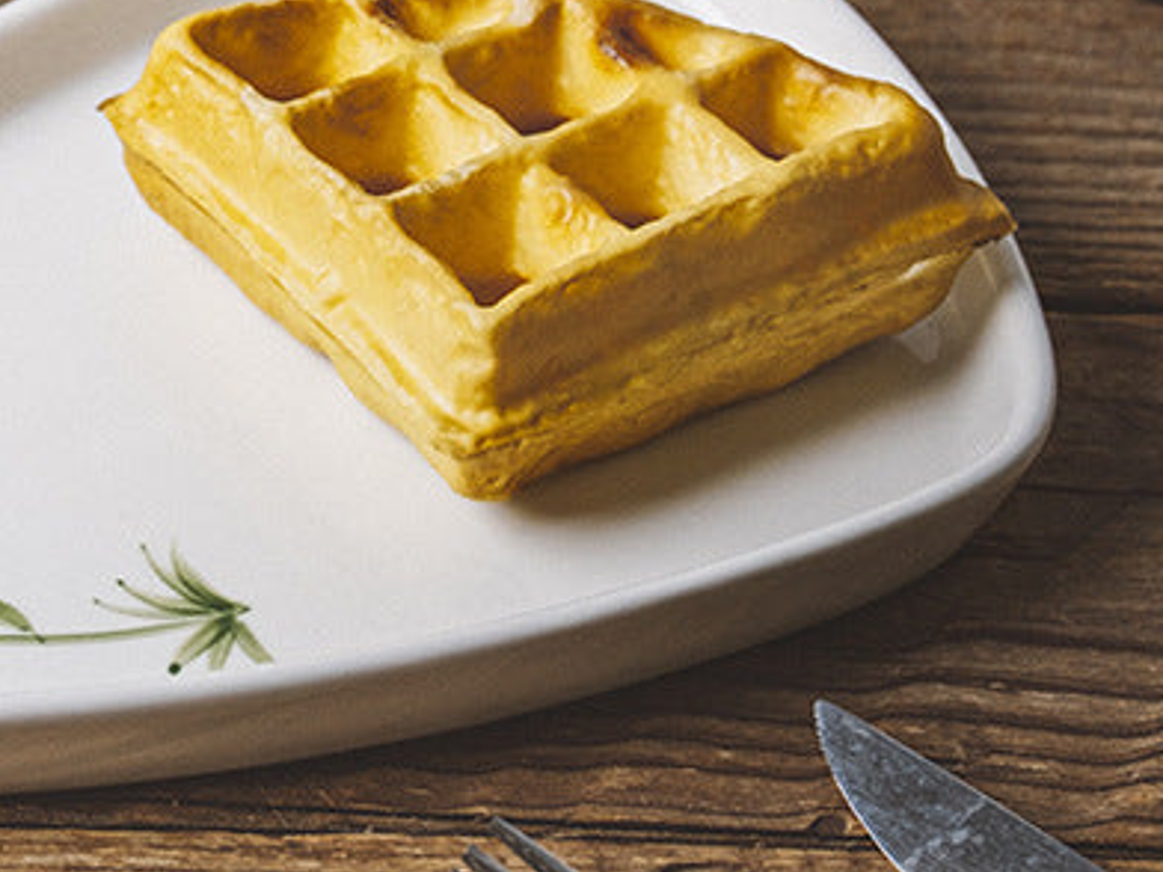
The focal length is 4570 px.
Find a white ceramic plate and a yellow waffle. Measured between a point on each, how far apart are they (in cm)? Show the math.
White ceramic plate: at (167, 416), depth ≈ 54.6 cm
Yellow waffle: at (541, 206), depth ≈ 54.0 cm
Difference across the image ≈ 5.1 cm
Depth difference = 54.6 - 54.0 = 0.6 cm
Distance = √(difference across the image² + depth difference²) = √(5.1² + 0.6²) = 5.1 cm
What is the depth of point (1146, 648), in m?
0.54
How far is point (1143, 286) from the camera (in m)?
0.58
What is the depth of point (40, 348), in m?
0.56
